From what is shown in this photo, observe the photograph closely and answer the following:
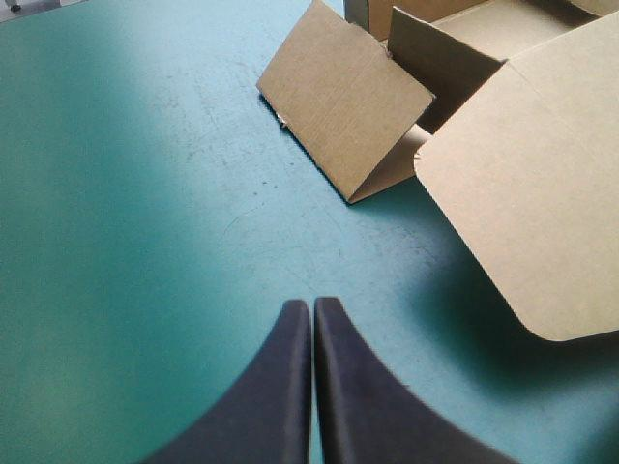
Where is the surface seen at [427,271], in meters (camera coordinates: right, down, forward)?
(0.082, 0.042, 0.322)

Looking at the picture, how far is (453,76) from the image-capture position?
31.1cm

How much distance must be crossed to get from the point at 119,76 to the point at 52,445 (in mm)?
368

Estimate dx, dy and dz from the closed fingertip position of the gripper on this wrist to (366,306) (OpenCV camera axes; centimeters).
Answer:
(3.7, 3.2, 18.8)

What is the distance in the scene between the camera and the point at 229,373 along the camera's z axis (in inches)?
11.30

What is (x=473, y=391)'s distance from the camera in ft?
0.88

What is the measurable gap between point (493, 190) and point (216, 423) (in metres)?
0.21

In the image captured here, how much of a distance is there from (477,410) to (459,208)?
0.11 m

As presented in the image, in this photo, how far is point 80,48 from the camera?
55.7cm

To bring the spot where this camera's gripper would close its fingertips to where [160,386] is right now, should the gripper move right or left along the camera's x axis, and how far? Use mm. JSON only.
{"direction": "left", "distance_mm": 88}

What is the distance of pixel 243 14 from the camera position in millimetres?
579

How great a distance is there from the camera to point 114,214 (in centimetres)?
38.0

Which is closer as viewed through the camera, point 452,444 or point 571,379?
point 452,444

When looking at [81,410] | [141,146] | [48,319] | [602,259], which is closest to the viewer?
[602,259]

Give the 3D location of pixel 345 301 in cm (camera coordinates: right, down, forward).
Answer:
(2.6, 6.1, 31.2)

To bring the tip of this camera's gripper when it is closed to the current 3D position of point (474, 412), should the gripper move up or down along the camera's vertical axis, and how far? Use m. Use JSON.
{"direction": "down", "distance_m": 0.079}

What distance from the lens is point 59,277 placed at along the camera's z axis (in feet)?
1.13

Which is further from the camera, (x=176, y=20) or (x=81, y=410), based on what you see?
(x=176, y=20)

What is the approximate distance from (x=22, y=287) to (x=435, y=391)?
28.6 centimetres

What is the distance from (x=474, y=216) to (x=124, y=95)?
38.3cm

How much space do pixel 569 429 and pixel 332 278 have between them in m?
0.15

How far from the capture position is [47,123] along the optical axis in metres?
0.47

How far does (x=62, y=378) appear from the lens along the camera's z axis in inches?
11.61

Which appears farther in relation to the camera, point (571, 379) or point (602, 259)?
point (571, 379)

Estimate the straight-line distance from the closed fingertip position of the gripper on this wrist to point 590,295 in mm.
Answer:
152

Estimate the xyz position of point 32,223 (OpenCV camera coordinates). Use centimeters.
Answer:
(-21.6, 1.2, 38.1)

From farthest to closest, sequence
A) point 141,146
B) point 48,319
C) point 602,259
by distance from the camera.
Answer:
1. point 141,146
2. point 48,319
3. point 602,259
